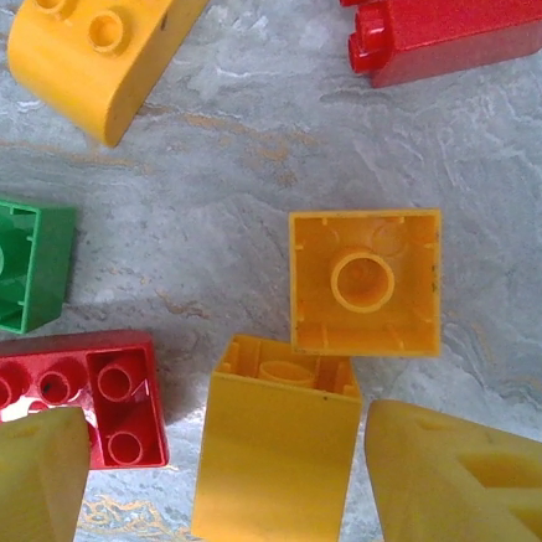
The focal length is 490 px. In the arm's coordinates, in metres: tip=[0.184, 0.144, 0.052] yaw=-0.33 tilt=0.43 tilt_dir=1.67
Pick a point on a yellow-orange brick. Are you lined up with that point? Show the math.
Yellow-orange brick: pixel (278, 455)
Spot straight below the gripper: (234, 413)
Error right in the image ≈ 0.009 m
Error up in the image ≈ -0.008 m
Image right, in the arm's axes = (cos(yaw), sin(yaw)) = (cos(-0.33), sin(-0.33)) = (0.946, -0.324)
Image up, in the arm's axes = (-sin(yaw), cos(yaw)) = (0.324, 0.946)
Move = error right · image right + error up · image up = 0.009 · (0.946, -0.324) + (-0.008) · (0.324, 0.946) = (0.006, -0.010) m
Goal = tip + move = (0.184, 0.144) + (0.006, -0.010) = (0.190, 0.134) m
Length of the move = √(0.006² + (-0.010)²) = 0.012 m
Lined up (within 0.02 m)? 0.012 < 0.02, so yes
